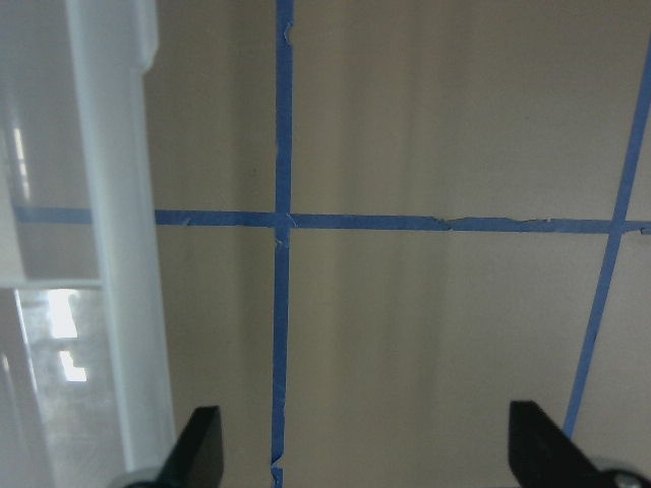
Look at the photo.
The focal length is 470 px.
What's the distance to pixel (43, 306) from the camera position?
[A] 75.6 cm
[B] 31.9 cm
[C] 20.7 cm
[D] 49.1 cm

B

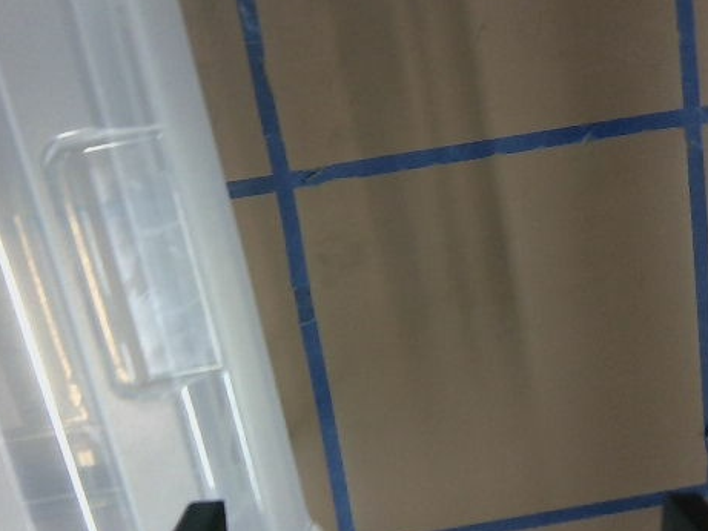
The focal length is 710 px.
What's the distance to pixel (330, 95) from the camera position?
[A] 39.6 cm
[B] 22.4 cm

A

